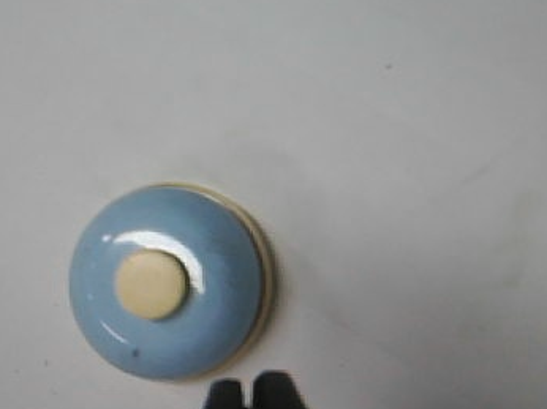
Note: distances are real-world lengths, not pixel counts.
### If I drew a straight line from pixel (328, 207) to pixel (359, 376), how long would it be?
0.057 metres

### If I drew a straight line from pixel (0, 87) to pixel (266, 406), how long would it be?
0.207 metres

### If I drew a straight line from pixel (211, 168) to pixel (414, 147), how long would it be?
0.069 metres

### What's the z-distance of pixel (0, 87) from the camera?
0.273 metres

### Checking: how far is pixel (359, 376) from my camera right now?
0.256 metres

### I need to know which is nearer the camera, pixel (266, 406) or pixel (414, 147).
pixel (266, 406)

